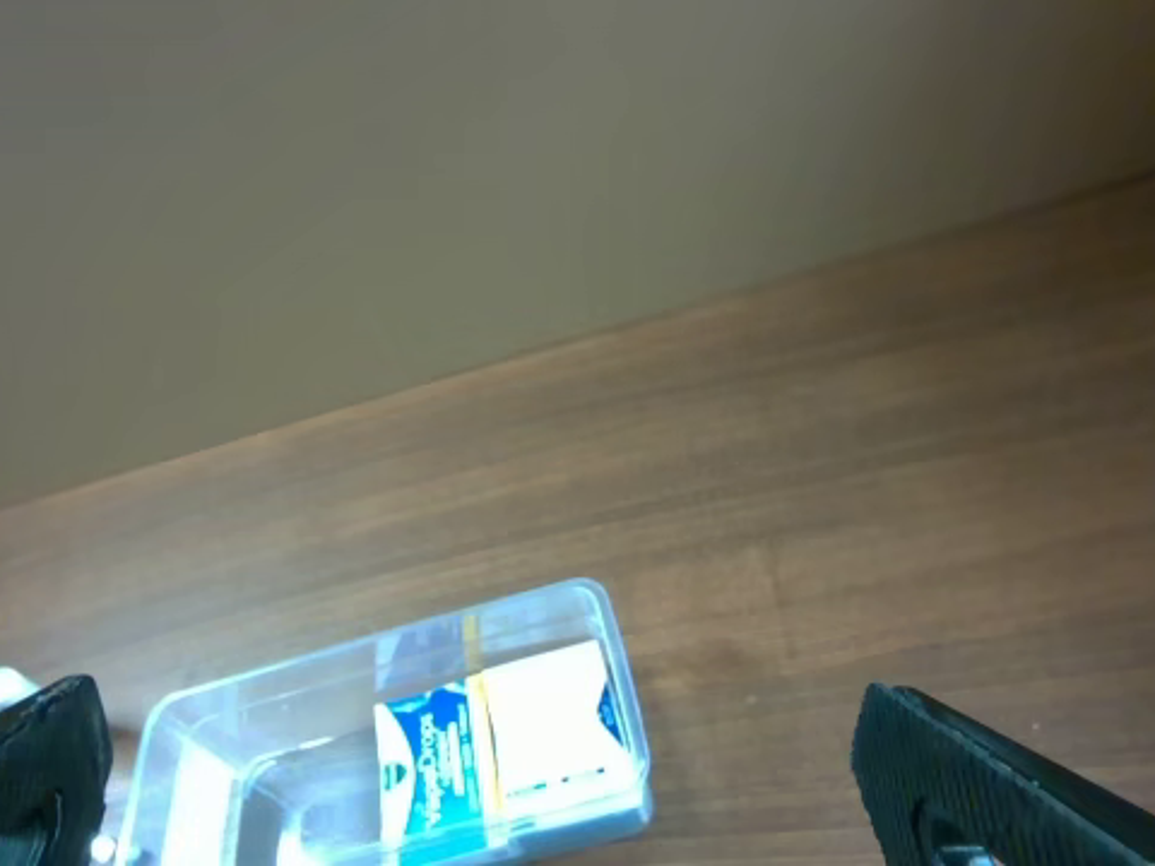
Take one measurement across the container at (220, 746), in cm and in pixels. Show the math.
Real span ≈ 31.8 cm
Edge pixels: (125, 814), (639, 699)
Span in the image = √((639 − 125)² + (814 − 699)²) = 527 px
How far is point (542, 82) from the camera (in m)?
0.606
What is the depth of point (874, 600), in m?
0.512
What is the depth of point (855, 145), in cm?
65.7
